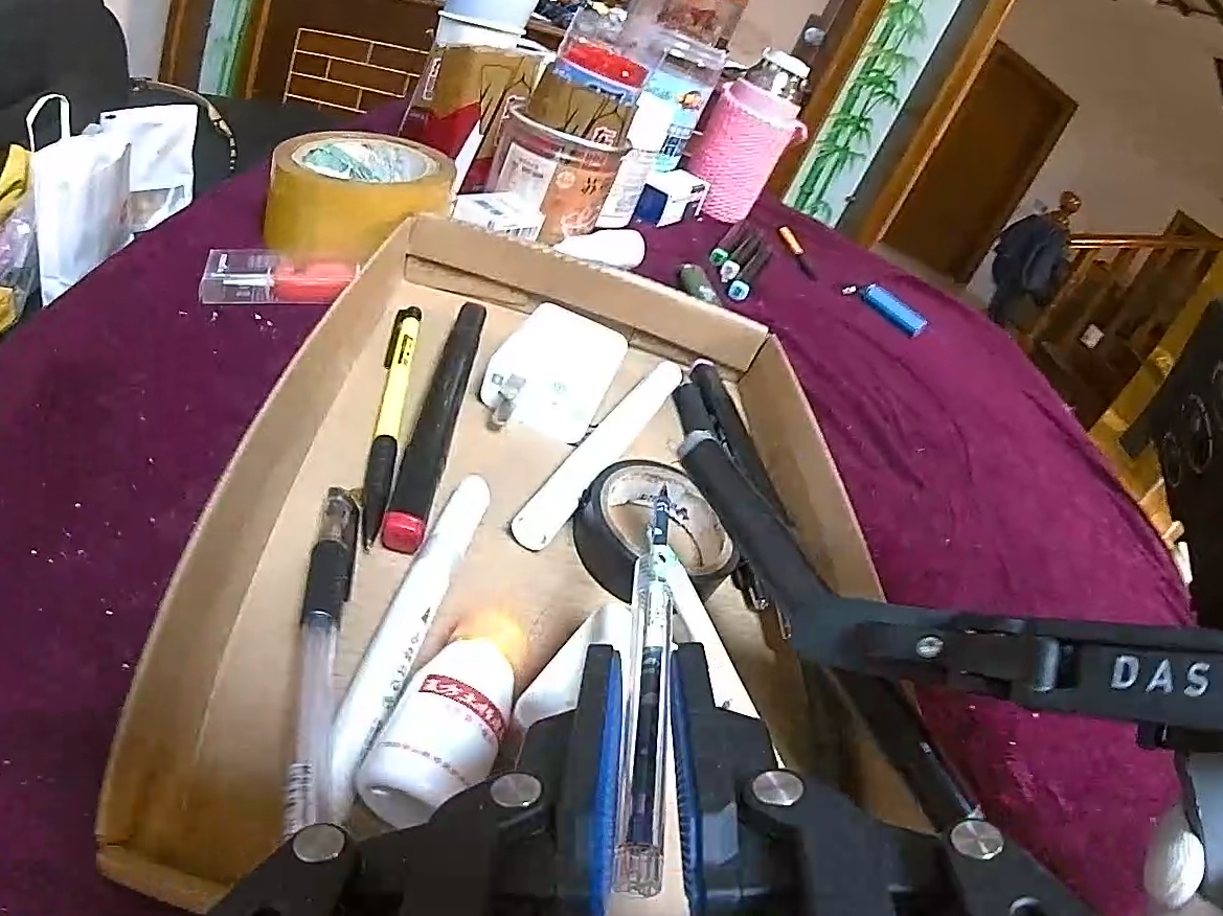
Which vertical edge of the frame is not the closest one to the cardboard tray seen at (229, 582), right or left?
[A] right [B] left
[A] right

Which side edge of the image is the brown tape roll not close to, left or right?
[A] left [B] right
[B] right

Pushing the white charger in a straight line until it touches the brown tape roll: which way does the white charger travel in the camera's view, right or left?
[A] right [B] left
[B] left

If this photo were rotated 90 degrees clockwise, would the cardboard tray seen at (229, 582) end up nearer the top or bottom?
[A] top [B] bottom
[A] top

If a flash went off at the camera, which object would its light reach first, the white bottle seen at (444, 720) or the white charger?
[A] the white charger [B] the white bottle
[B] the white bottle

